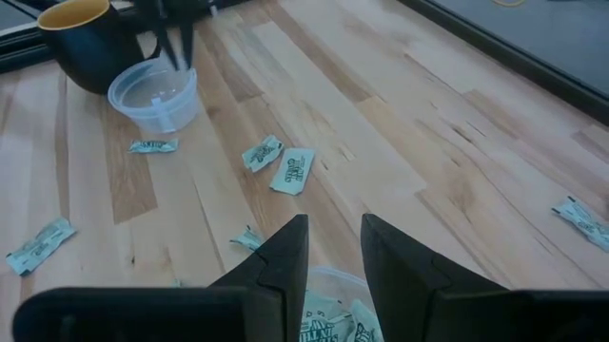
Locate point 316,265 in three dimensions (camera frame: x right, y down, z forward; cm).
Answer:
(1.0, 8.4, 28.1)

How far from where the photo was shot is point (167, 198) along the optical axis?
0.338m

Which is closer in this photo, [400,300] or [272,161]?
[400,300]

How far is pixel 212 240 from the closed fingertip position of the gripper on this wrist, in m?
0.225

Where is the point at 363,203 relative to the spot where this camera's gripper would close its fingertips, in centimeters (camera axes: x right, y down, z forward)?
(4.9, 1.3, 20.7)

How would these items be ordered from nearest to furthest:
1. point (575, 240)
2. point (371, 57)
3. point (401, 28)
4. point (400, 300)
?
point (400, 300), point (575, 240), point (371, 57), point (401, 28)

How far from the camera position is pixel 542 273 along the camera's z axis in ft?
0.861

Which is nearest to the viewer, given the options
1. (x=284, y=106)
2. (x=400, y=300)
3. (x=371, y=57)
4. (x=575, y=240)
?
(x=400, y=300)

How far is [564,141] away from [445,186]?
6.18 inches

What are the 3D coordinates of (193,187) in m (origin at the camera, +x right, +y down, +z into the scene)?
(-0.125, 0.017, 0.344)

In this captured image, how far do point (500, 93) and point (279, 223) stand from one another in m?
0.332

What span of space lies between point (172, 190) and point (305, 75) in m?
0.247

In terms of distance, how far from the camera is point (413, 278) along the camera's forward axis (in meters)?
0.066

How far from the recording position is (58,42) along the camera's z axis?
0.384 m

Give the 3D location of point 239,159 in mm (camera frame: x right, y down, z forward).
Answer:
(-78, -16, 366)

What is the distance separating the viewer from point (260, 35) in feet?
1.754

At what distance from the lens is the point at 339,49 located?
1.603ft

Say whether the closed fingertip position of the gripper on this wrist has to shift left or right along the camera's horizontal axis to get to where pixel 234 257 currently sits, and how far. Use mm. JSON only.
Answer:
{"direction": "left", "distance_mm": 77}

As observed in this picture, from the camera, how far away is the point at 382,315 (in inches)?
3.36

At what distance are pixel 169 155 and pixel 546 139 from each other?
0.442 m

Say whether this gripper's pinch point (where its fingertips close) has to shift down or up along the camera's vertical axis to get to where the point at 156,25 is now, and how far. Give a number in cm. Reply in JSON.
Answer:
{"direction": "up", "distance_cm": 14.4}

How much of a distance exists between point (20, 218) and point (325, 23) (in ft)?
1.680

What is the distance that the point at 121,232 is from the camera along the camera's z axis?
1.037 ft

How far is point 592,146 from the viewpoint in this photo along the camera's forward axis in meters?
0.338

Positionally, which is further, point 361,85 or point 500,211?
point 361,85

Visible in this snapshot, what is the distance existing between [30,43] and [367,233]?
28.85 inches
